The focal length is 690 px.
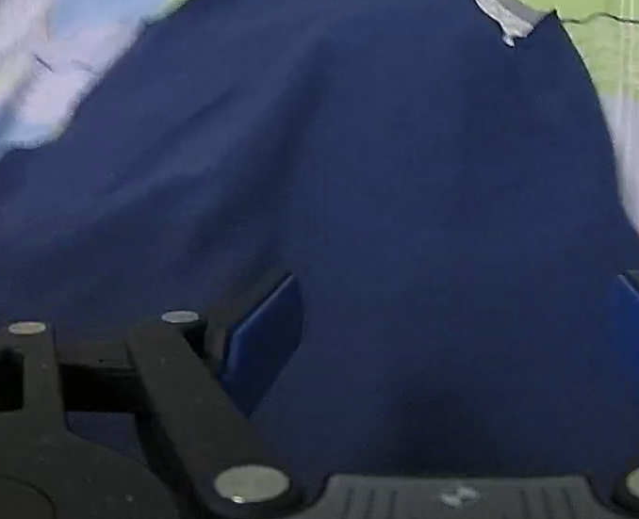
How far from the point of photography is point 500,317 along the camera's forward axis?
0.847ft

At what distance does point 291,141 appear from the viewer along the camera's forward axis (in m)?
0.380

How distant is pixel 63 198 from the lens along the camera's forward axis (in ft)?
1.401

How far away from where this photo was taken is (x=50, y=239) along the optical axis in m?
0.385

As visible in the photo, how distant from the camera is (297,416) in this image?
26.7 centimetres

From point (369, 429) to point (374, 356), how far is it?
30mm

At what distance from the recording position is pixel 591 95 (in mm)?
324

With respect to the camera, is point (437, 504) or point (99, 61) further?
point (99, 61)

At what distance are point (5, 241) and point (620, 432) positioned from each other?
34.8 cm

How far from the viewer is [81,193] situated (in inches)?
16.59

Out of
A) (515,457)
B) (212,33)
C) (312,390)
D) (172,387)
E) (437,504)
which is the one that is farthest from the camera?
(212,33)

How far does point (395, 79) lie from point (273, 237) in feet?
0.399

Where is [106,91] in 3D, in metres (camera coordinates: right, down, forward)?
(-0.170, -0.123, 0.528)

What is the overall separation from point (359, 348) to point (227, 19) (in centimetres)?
37.3

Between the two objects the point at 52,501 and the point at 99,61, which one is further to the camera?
the point at 99,61

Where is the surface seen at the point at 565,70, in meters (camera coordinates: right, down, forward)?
(0.126, -0.097, 0.343)

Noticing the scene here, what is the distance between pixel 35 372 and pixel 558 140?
0.277m

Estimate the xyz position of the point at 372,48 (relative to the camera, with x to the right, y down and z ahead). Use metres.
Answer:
(0.031, -0.126, 0.412)

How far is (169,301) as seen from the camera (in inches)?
12.81

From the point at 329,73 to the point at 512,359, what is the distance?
0.230 meters

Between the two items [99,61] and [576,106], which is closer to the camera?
[576,106]

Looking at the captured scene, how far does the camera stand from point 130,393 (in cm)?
9.2

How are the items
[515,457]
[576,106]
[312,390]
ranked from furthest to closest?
[576,106]
[312,390]
[515,457]
